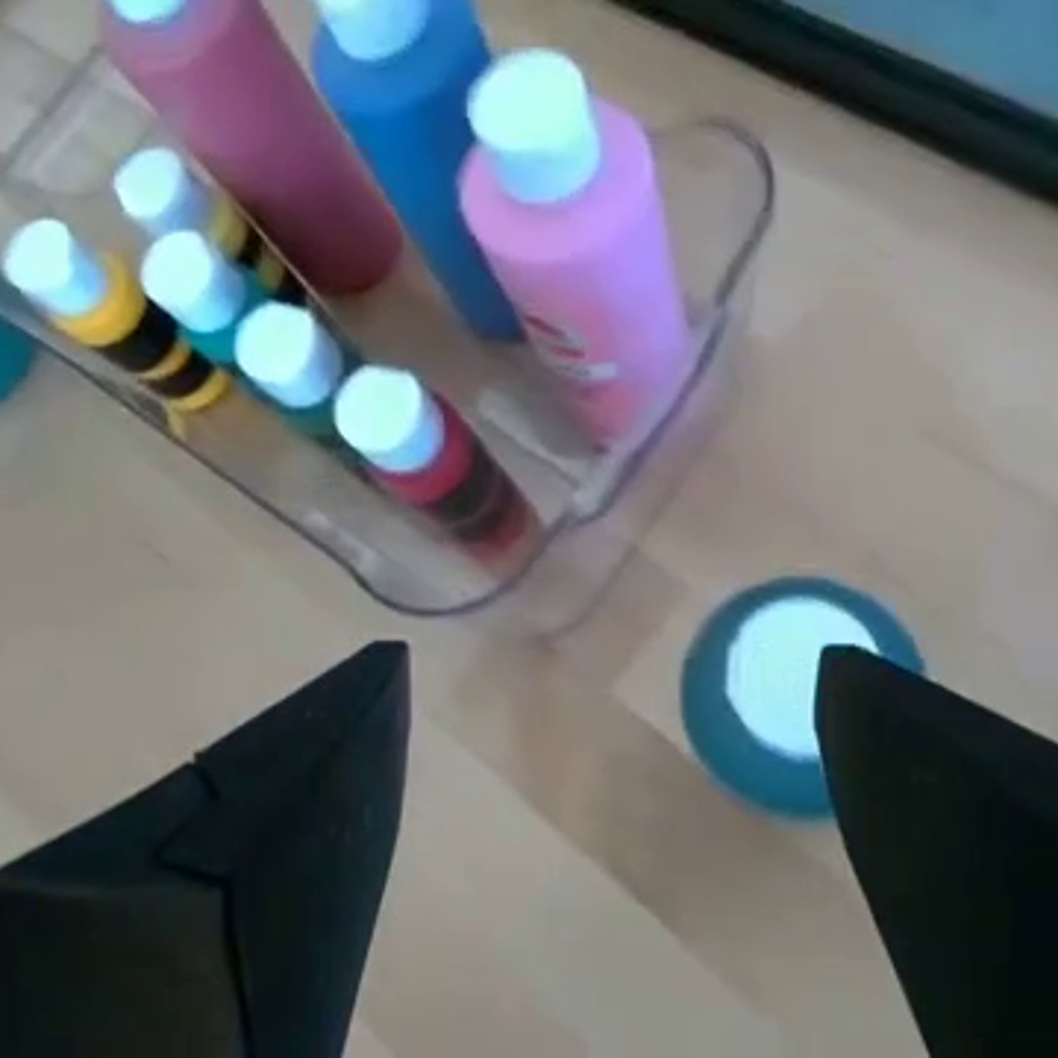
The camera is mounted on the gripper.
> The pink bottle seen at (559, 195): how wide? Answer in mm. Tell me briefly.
45 mm wide.
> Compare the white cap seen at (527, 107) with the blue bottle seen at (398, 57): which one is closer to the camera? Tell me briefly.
the white cap
